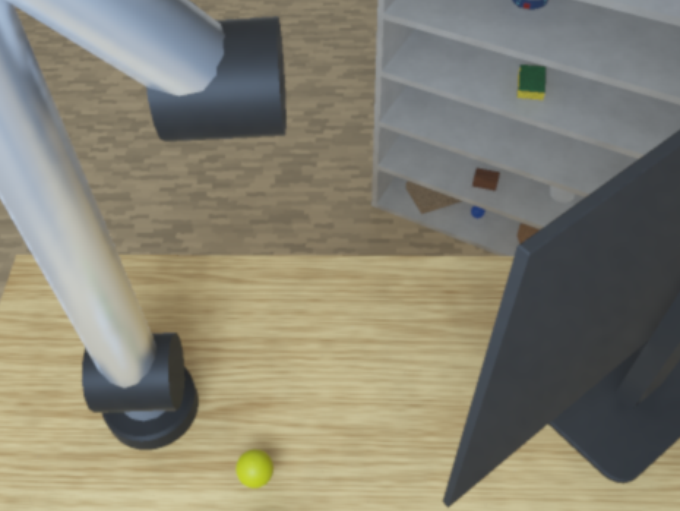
What depth does the camera see the ball at (255, 469) at in m? Leave out the unit.
Answer: 0.782
How much farther from the camera is the spot at (161, 315) than the monitor at (619, 299) in m? Leave out the unit.
Answer: 0.395
Can you tell how far the spot at (432, 387) is from the camera in m? Leave out the unit.
Answer: 0.887
Which of the spot at (660, 35) and the spot at (152, 350) is the camera farther from?
Answer: spot at (660, 35)
